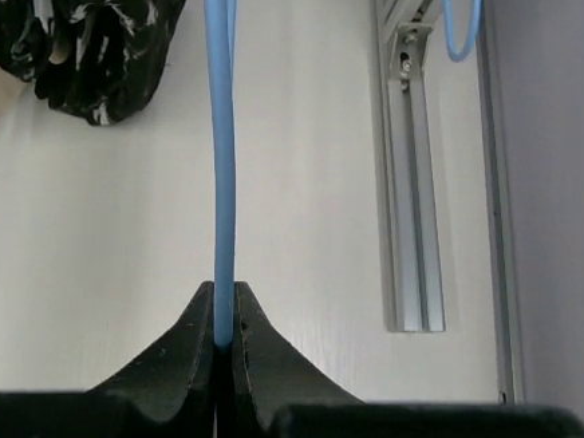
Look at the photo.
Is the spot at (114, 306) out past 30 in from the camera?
No
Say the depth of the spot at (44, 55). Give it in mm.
373 mm
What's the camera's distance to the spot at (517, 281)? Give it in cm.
55.1 cm
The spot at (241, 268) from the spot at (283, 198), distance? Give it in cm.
8.2 cm
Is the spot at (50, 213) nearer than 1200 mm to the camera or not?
Yes
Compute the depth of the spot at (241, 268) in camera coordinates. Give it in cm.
50.4 cm
